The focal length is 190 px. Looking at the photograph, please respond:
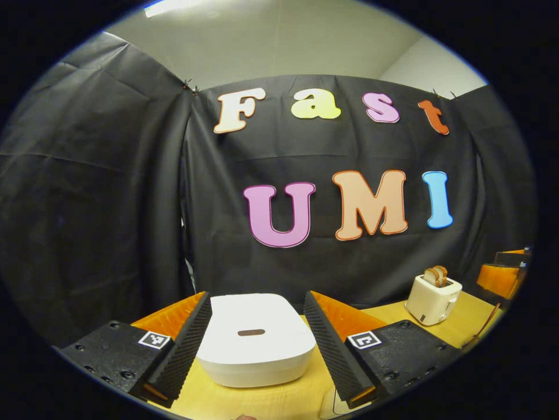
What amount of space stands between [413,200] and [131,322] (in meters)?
1.266

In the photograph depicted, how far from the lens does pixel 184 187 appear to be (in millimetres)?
794

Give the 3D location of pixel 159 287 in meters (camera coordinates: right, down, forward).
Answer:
(-0.481, 0.363, 0.587)

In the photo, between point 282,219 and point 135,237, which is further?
point 282,219

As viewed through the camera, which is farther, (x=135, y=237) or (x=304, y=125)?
(x=304, y=125)

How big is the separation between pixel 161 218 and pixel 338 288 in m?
0.856

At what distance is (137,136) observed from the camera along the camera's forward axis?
49.3 cm

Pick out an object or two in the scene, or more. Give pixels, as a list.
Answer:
- lidded cooker (255, 338)

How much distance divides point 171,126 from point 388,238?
3.910 feet

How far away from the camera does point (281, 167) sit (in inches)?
32.24

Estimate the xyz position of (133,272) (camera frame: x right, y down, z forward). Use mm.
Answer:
(-489, 242, 456)

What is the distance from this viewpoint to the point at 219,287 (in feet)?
2.648

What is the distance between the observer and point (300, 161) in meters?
0.802

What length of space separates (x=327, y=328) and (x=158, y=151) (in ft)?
2.854

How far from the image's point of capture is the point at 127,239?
1.505ft

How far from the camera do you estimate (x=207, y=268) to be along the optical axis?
2.607 feet

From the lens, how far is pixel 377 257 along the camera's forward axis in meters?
0.740
